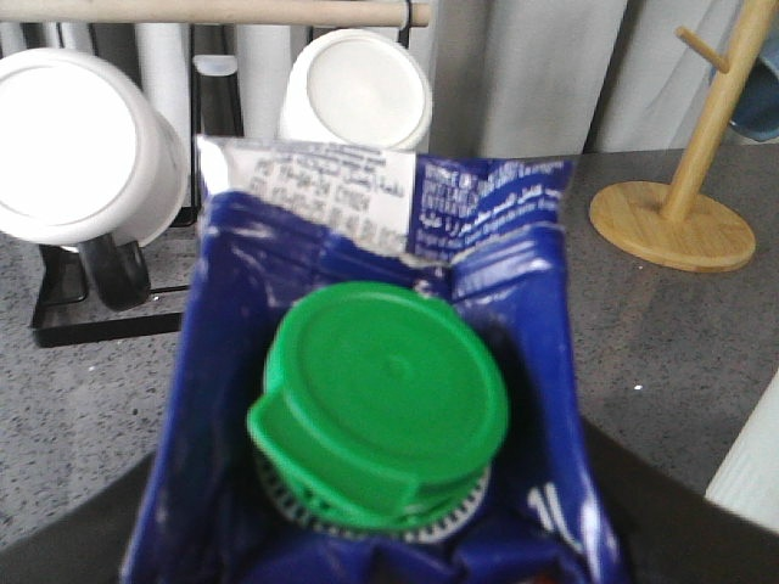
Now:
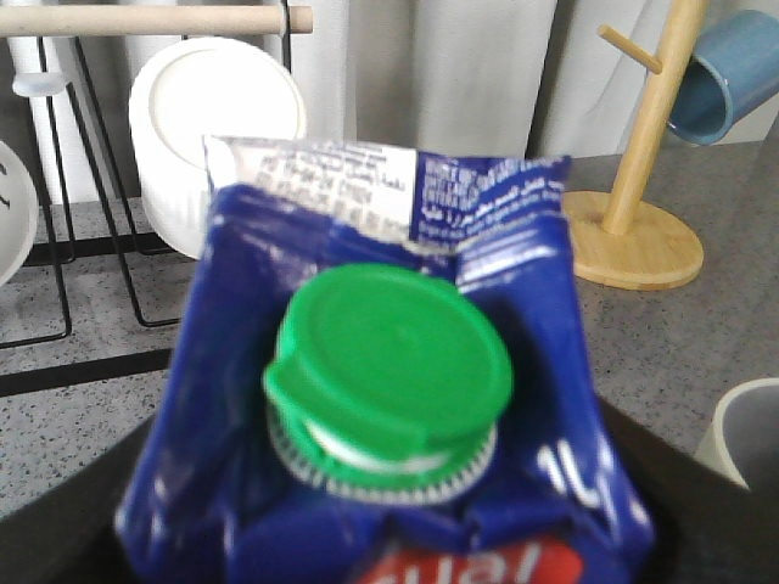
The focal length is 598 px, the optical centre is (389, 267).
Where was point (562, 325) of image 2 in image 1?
moved
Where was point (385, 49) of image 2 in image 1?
[461, 43]
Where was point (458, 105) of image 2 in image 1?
[526, 97]
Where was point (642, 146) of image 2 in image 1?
[705, 140]
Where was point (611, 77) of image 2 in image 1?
[670, 76]
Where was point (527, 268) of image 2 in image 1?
moved
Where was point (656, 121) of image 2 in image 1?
[720, 117]
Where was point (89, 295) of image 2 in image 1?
hidden
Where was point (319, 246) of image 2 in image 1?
moved
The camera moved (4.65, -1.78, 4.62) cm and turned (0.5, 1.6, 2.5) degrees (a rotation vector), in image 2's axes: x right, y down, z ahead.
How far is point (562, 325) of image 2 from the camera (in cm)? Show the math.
Match in image 1: it moved, so can't triangulate
Depth by eye ≈ 8.3 cm
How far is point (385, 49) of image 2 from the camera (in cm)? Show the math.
Match in image 1: (461, 43)
Lens distortion: small
Corrected for the turn = (461, 43) rotated by (-0.5, -1.6, -2.5) degrees = (434, 47)
Disparity in x = 434 - 385 = 49 px
Pixels from centre = 434 - 389 = 45 px
Depth = (focal length × move right - pixels from centre × move ahead) / disparity = (598 × 4.65 - 45 × 4.62) / 49 = (2780.7 - 207.9) / 49 = 2572.8 / 49 = 52.5 cm
